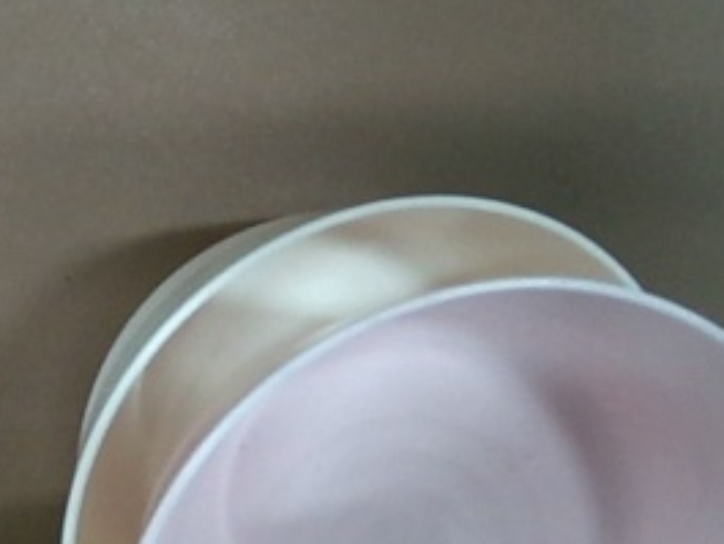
Checking: how far is the surface at (6, 116) from the surface at (383, 110)?
[a] 3 in [b] 2 in
[a]
Next: the surface at (6, 116) or the surface at (383, 110), which is closer to the camera?
[a] the surface at (6, 116) [b] the surface at (383, 110)
[a]
Find the depth of the white bowl at (249, 299).
[a] 7 in [b] 14 in
[a]
Would you say the surface at (42, 282) sits under 19 in away from the camera?
[a] Yes [b] No
[a]
Estimate how far from the lens the surface at (550, 419) is.
[a] 7 in [b] 3 in
[a]
